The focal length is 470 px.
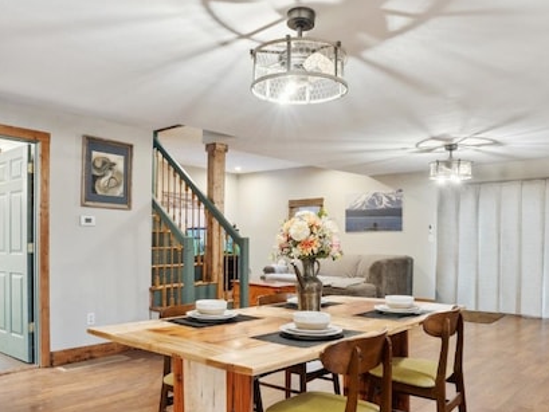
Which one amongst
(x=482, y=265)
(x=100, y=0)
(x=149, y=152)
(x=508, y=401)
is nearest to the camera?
(x=100, y=0)

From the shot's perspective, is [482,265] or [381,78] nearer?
[381,78]

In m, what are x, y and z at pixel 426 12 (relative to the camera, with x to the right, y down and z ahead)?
(0.78, -0.99, 2.51)

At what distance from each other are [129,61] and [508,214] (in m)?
6.05

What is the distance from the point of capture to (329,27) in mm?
2696

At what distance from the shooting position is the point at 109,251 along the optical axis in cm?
469

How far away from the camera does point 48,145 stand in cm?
430

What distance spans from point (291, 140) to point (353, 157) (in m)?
1.34

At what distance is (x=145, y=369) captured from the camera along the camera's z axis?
4016mm

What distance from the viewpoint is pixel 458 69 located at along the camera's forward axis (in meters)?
3.30

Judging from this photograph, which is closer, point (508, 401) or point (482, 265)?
point (508, 401)

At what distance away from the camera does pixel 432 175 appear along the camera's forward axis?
18.8 ft

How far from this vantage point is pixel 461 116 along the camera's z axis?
14.7ft

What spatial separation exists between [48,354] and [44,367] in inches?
4.2

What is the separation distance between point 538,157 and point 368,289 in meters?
3.00

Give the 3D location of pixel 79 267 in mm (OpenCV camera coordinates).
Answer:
(-1846, 593, 4444)

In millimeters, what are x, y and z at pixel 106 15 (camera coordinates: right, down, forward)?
(-874, -986, 2552)

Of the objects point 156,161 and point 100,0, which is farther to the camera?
point 156,161

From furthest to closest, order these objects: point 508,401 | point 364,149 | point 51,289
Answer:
point 364,149 → point 51,289 → point 508,401

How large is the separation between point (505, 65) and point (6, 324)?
4.85 meters

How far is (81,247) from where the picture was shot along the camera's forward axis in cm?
446

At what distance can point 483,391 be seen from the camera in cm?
349

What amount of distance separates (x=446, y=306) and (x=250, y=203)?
753 cm
